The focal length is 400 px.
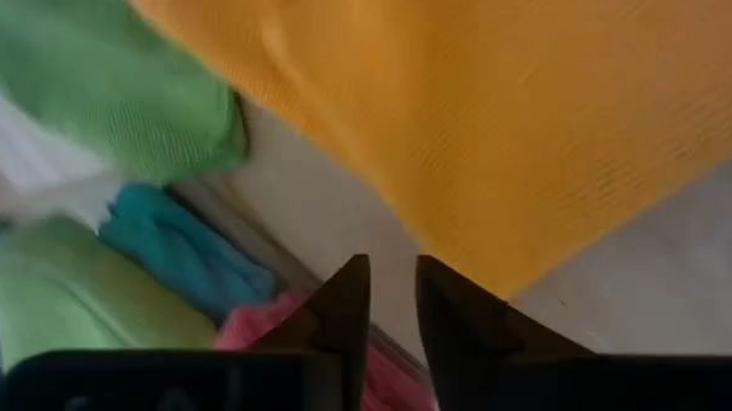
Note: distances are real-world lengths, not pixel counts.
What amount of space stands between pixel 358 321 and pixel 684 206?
0.312 feet

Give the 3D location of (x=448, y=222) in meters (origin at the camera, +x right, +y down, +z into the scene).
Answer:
(0.025, 0.005, 0.123)

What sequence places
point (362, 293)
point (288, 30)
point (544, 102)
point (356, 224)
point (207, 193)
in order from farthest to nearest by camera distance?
point (207, 193), point (356, 224), point (288, 30), point (544, 102), point (362, 293)

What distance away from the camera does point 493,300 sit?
76 mm

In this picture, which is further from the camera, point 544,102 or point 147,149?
point 147,149

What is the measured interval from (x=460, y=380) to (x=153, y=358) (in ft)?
0.19

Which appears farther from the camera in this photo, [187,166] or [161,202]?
[161,202]

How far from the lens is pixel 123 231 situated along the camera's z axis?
193 mm

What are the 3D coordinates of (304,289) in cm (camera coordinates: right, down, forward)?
(-3.0, 4.1, 19.2)

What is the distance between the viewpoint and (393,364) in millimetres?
182

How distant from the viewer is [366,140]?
0.404ft

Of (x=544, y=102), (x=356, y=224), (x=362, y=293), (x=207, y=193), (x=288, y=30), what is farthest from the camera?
(x=207, y=193)

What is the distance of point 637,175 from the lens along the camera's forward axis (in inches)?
3.98

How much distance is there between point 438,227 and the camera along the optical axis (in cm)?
12.5

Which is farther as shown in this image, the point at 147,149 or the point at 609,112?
the point at 147,149

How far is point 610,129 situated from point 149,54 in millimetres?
172

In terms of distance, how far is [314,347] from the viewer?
0.06 meters

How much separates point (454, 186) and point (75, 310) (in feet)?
0.53

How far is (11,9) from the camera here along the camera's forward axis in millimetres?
156

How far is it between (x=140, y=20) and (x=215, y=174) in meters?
0.07

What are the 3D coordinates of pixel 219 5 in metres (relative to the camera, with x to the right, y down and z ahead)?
(-0.046, -0.063, 0.124)

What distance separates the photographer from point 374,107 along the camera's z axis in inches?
4.69

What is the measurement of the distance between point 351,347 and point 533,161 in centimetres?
7.5
